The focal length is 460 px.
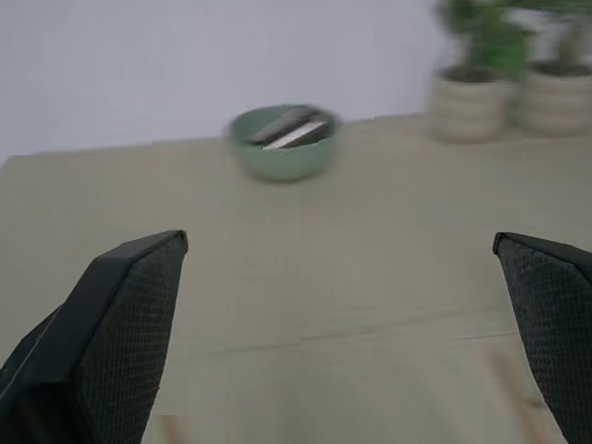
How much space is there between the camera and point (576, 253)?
0.268ft

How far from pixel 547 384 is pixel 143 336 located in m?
0.072

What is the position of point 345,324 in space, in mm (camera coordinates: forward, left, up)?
(333, -36, -74)

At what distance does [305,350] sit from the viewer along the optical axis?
1.029 feet

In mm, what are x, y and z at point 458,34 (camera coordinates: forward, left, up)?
(550, -197, 229)

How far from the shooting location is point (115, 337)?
68 mm

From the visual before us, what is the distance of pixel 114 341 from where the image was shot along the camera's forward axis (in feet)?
0.222

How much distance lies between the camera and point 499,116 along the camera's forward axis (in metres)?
0.595

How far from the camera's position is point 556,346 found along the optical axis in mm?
80

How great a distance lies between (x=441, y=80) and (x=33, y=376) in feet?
1.888

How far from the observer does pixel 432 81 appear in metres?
0.567

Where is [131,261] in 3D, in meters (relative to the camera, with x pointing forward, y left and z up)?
(0.077, 0.028, -0.007)

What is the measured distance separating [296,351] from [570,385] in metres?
0.249

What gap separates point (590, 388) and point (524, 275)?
2.6 centimetres

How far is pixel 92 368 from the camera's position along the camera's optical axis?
62mm

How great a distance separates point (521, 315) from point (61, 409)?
3.30 inches

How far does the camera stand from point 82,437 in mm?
61
